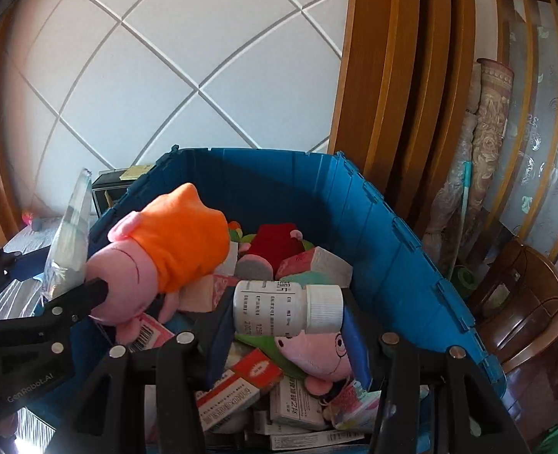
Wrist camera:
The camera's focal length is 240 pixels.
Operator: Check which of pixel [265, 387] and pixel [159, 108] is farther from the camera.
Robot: Pixel [159, 108]
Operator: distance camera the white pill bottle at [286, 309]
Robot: 104 millimeters
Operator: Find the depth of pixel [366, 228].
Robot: 357 millimeters
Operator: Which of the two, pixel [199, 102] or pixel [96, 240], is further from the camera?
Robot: Pixel [199, 102]
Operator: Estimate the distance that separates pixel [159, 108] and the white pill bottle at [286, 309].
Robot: 767 millimeters
